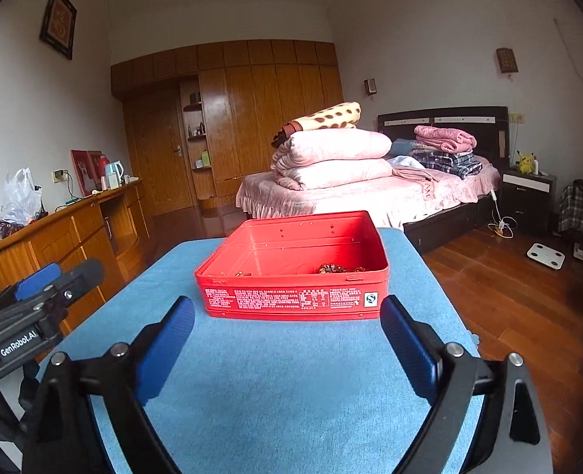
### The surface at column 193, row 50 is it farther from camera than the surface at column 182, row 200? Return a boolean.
False

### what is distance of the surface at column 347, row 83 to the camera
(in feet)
Looks like 11.3 ft.

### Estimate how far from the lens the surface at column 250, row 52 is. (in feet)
It's 9.7 ft away.

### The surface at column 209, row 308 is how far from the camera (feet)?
Maybe 1.1 ft.

